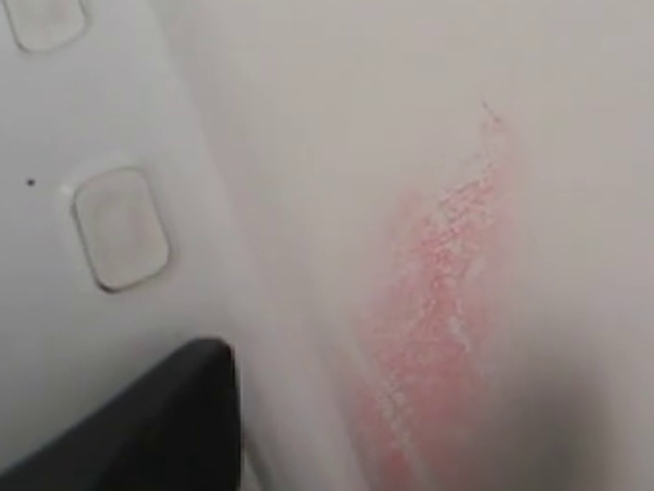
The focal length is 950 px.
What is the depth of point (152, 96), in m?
0.147
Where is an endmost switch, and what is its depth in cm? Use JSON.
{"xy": [117, 212], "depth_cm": 14.0}
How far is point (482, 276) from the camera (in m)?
0.163
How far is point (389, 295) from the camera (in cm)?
16.3
